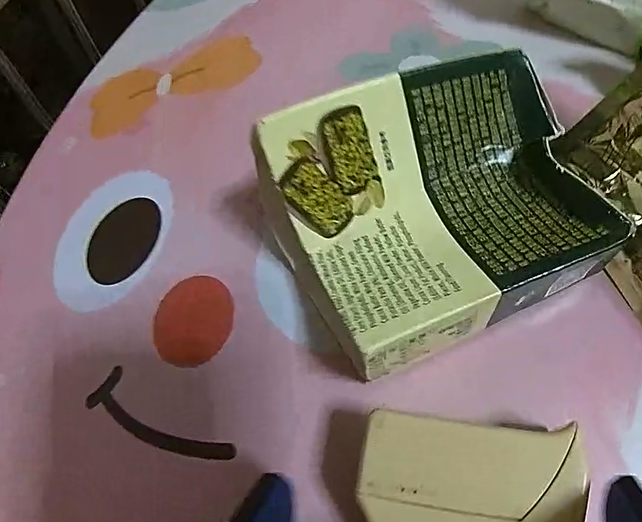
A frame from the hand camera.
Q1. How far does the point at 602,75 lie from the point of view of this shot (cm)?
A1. 18 cm

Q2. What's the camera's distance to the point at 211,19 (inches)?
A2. 10 in

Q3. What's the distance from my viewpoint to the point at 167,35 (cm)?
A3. 26 cm

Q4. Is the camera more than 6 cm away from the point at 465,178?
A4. Yes

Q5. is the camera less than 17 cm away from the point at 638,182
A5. Yes

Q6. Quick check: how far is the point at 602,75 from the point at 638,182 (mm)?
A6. 96 mm

